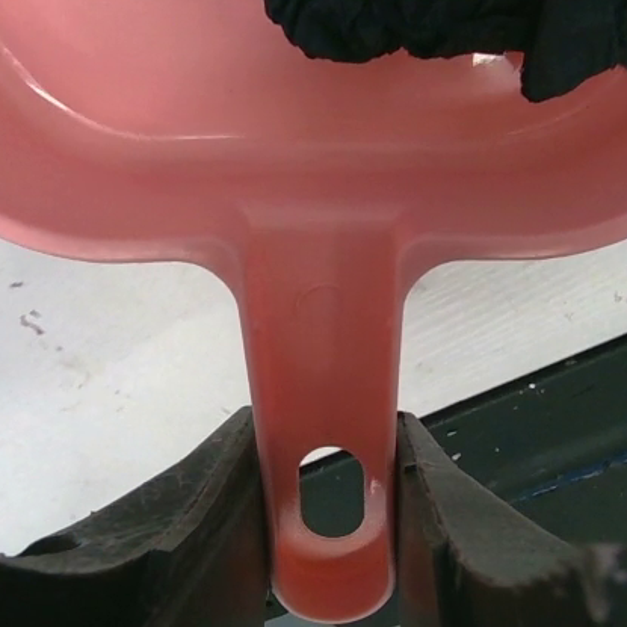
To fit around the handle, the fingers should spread 24 mm.
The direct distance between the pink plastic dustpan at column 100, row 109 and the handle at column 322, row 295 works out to 54 mm.
